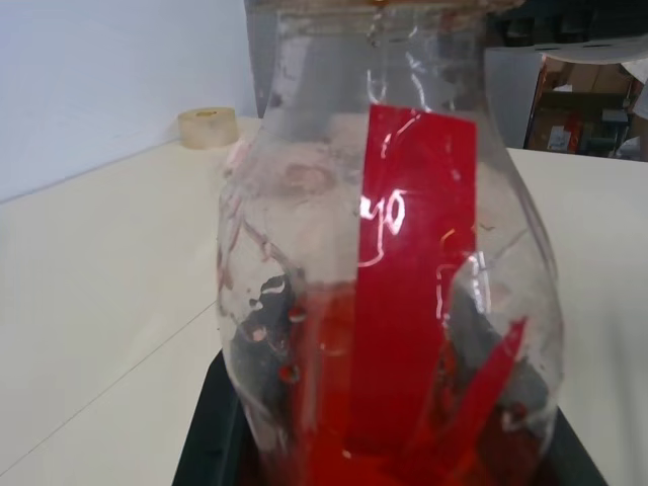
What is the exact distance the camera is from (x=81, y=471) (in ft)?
0.702

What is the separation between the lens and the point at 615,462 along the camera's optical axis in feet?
0.675

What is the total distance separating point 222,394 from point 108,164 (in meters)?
0.688

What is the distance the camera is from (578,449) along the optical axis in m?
0.067

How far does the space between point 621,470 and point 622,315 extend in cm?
12.7

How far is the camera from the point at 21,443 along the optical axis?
230 mm

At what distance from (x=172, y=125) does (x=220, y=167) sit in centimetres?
23.6

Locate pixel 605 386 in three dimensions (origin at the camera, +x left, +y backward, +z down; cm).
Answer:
(-17.3, -24.2, 8.7)

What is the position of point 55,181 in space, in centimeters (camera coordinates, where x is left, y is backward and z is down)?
(41.9, -61.4, -9.9)

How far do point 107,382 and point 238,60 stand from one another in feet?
2.578

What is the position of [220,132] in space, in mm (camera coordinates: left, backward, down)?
(179, -685, -195)

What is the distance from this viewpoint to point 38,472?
215mm

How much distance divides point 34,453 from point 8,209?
42.4 centimetres

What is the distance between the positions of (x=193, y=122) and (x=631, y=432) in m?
0.678

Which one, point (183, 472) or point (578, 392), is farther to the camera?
point (578, 392)

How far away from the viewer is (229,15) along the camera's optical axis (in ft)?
2.710

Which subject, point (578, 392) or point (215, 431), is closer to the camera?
point (215, 431)

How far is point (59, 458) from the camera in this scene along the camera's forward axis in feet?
0.726

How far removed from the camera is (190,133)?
2.251 feet

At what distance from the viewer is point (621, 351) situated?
263 millimetres
